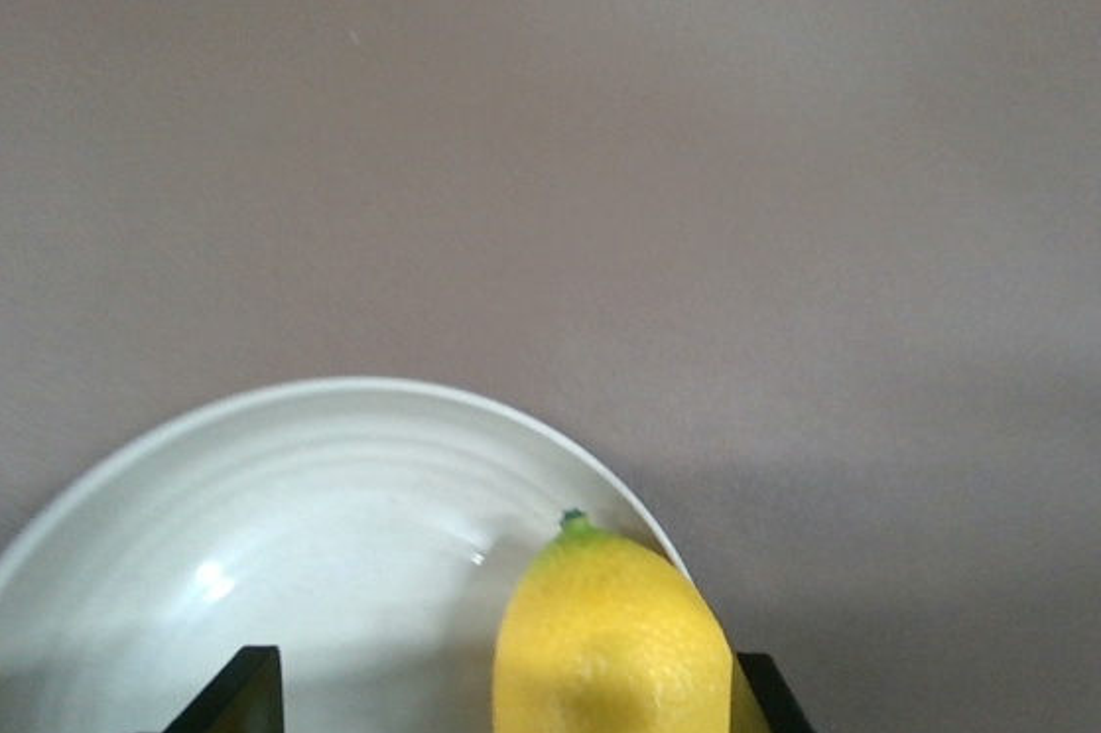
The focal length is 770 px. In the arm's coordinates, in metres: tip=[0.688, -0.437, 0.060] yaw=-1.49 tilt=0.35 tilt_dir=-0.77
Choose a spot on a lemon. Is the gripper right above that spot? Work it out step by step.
Lemon: pixel (613, 710)
Going straight down, the gripper lands at: (489, 668)
Error right in the picture ≈ 0.023 m
Error up in the picture ≈ -0.006 m
Picture right, in the arm's axes = (cos(yaw), sin(yaw)) = (cos(-1.49), sin(-1.49)) = (0.081, -0.997)
Picture up, in the arm's axes = (-sin(yaw), cos(yaw)) = (0.997, 0.081)
Move = error right × picture right + error up × picture up = 0.023 × (0.081, -0.997) + (-0.006) × (0.997, 0.081) = (-0.004, -0.023) m
Goal = tip + move = (0.688, -0.437) + (-0.004, -0.023) = (0.684, -0.460) m
Length of the move = √((-0.004)² + (-0.023)²) = 0.023 m
Lined up (within 0.02 m)? 0.023 ≥ 0.02, so no
